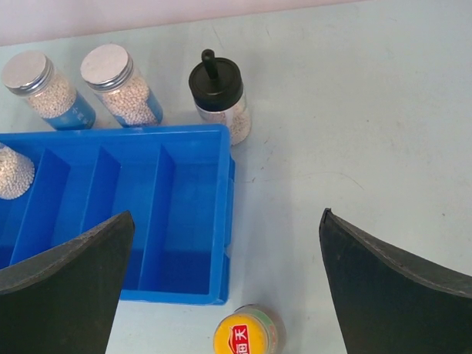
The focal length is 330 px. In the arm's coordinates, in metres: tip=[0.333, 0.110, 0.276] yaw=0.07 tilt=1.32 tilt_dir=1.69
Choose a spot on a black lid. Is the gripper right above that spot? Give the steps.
Black lid: pixel (215, 77)
Spot straight below the gripper: (268, 290)
Gap right in the picture ≈ -0.039 m
Gap up in the picture ≈ 0.217 m
Picture right, in the arm's axes = (cos(yaw), sin(yaw)) = (cos(0.07), sin(0.07)) = (0.998, 0.070)
Picture up, in the arm's axes = (-sin(yaw), cos(yaw)) = (-0.070, 0.998)
Move = gap right · picture right + gap up · picture up = -0.039 · (0.998, 0.070) + 0.217 · (-0.070, 0.998) = (-0.054, 0.214) m
New position = tip + move = (0.333, 0.110) + (-0.054, 0.214) = (0.279, 0.324) m
Distance to move = √((-0.054)² + 0.214²) = 0.221 m
Lined up (within 0.02 m)? 0.221 ≥ 0.02, so no
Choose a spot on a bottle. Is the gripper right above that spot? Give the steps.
Bottle: pixel (34, 81)
Spot straight below the gripper: (268, 290)
Gap right in the picture ≈ -0.240 m
Gap up in the picture ≈ 0.214 m
Picture right, in the arm's axes = (cos(yaw), sin(yaw)) = (cos(0.07), sin(0.07)) = (0.998, 0.070)
Picture up, in the arm's axes = (-sin(yaw), cos(yaw)) = (-0.070, 0.998)
Move = gap right · picture right + gap up · picture up = -0.240 · (0.998, 0.070) + 0.214 · (-0.070, 0.998) = (-0.255, 0.197) m
New position = tip + move = (0.333, 0.110) + (-0.255, 0.197) = (0.078, 0.307) m
Distance to move = √((-0.255)² + 0.197²) = 0.322 m
Lined up (within 0.02 m)? 0.322 ≥ 0.02, so no
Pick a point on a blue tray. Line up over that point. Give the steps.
Blue tray: pixel (104, 180)
Spot straight below the gripper: (268, 290)
Gap right in the picture ≈ -0.205 m
Gap up in the picture ≈ 0.140 m
Picture right, in the arm's axes = (cos(yaw), sin(yaw)) = (cos(0.07), sin(0.07)) = (0.998, 0.070)
Picture up, in the arm's axes = (-sin(yaw), cos(yaw)) = (-0.070, 0.998)
Move = gap right · picture right + gap up · picture up = -0.205 · (0.998, 0.070) + 0.140 · (-0.070, 0.998) = (-0.214, 0.125) m
New position = tip + move = (0.333, 0.110) + (-0.214, 0.125) = (0.119, 0.235) m
Distance to move = √((-0.214)² + 0.125²) = 0.248 m
Lined up to begin with (within 0.02 m)? 0.248 ≥ 0.02, so no
